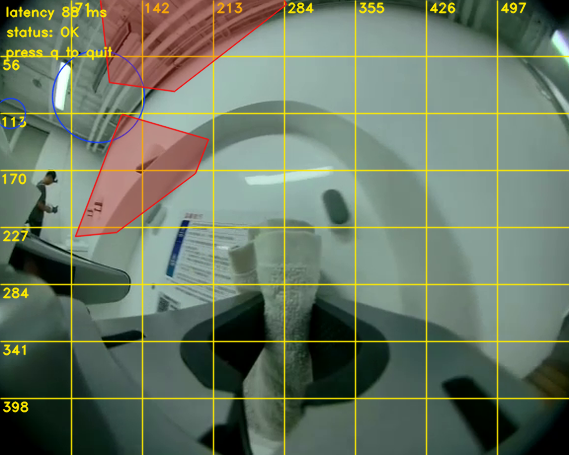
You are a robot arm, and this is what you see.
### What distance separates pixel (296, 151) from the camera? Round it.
around 7 in

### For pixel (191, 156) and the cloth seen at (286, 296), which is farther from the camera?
pixel (191, 156)

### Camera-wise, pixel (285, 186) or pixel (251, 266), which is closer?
pixel (251, 266)

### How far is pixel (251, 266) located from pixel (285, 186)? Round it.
around 4 in

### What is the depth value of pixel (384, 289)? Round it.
around 4 in

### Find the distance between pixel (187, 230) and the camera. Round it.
around 7 in

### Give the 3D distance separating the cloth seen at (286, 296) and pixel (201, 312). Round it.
around 2 in

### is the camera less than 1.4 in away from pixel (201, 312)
no

